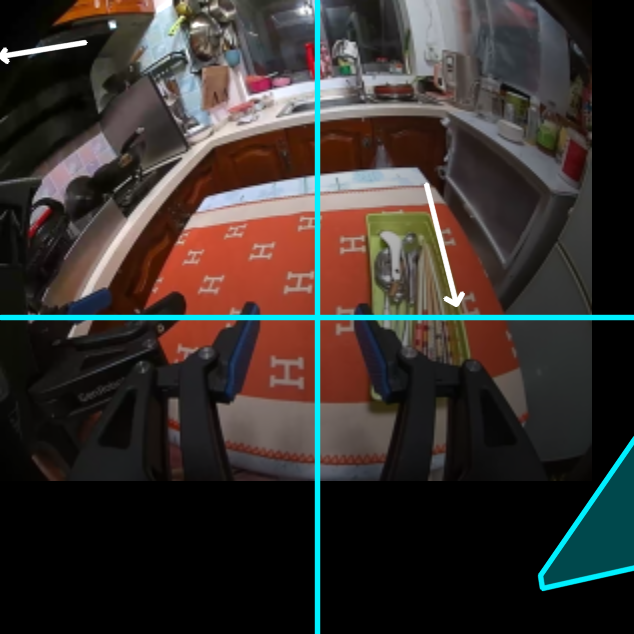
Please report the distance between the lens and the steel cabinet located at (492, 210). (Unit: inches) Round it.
around 23 in
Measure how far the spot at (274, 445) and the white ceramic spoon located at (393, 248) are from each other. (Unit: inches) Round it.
around 13 in
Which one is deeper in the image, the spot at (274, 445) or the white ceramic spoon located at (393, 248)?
the white ceramic spoon located at (393, 248)
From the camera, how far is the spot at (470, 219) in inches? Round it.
around 29 in
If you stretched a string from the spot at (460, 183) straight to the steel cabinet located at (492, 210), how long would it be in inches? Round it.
around 10 in
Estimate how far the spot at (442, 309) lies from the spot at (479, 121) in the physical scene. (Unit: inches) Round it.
around 32 in
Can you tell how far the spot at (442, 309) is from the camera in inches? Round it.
around 11 in
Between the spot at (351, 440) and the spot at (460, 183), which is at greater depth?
the spot at (460, 183)
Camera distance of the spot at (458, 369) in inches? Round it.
around 3 in
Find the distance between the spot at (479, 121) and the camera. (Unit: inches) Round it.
around 23 in
